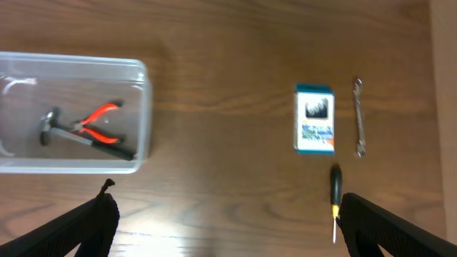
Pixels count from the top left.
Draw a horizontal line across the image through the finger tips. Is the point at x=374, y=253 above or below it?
below
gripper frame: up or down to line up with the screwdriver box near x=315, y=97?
down
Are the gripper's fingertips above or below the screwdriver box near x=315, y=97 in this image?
below
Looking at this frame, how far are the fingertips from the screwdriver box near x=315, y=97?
43.5 centimeters
